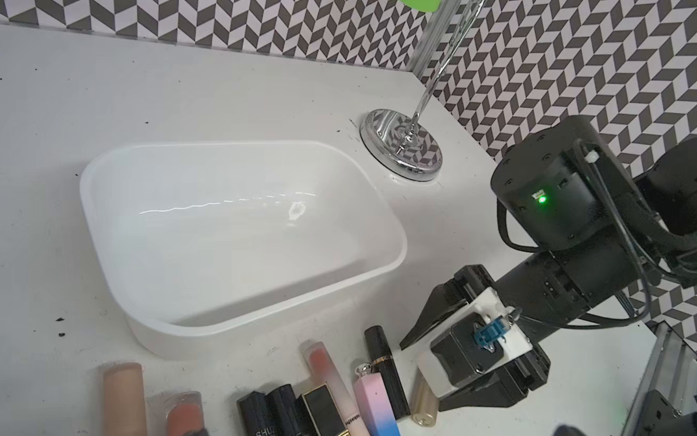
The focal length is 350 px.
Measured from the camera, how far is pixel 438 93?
87.4 centimetres

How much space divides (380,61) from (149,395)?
75.8 centimetres

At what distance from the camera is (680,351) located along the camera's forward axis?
0.571m

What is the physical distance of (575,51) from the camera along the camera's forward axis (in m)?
0.655

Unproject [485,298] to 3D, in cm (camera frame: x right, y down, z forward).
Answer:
(10.1, 5.6, 25.4)

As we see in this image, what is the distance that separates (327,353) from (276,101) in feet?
1.202

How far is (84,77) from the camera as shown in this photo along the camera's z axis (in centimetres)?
41.6

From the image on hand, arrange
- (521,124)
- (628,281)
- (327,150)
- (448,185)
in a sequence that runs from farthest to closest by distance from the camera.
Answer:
(521,124) → (448,185) → (327,150) → (628,281)

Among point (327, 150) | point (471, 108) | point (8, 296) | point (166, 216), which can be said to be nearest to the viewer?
point (8, 296)

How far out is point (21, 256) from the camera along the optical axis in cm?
27.0

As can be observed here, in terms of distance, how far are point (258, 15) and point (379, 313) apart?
19.54 inches

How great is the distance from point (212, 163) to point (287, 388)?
205mm

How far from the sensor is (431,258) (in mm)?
457

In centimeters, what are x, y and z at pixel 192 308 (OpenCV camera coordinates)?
(-12.6, 7.1, 29.2)

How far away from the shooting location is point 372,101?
0.667 metres

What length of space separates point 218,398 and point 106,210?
6.66 inches

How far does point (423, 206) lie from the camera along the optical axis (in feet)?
1.728

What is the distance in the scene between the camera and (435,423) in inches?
11.92

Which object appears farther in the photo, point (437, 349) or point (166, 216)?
point (166, 216)

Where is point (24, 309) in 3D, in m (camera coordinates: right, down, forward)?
(-0.220, 0.059, 0.248)

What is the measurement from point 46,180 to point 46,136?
0.181 feet

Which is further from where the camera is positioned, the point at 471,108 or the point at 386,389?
the point at 471,108

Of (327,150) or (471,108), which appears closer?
(327,150)
